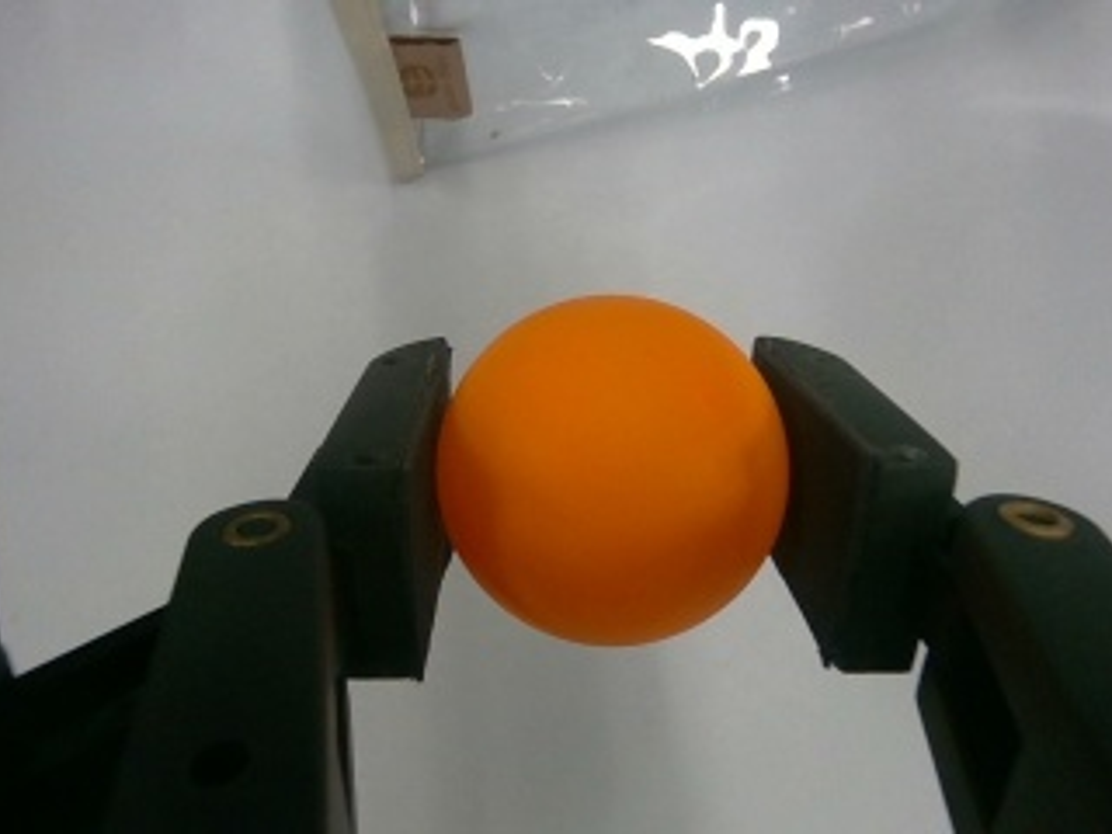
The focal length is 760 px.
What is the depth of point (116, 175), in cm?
25.7
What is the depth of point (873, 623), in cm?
8.1
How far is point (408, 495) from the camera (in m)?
0.078
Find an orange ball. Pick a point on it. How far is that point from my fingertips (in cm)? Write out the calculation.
Where the fingertips would meet: pixel (607, 460), depth ≈ 11.2 cm
Orange ball: pixel (613, 456), depth ≈ 8.5 cm
Ahead = object depth − fingertip depth = 8.5 − 11.2 = -2.7 cm
Right of the fingertips ≈ -0.1 cm
Down from the fingertips ≈ -0.2 cm
Total distance = √(ahead² + right² + down²) = √((-2.7)² + (-0.1)² + (-0.2)²) = 2.7 cm
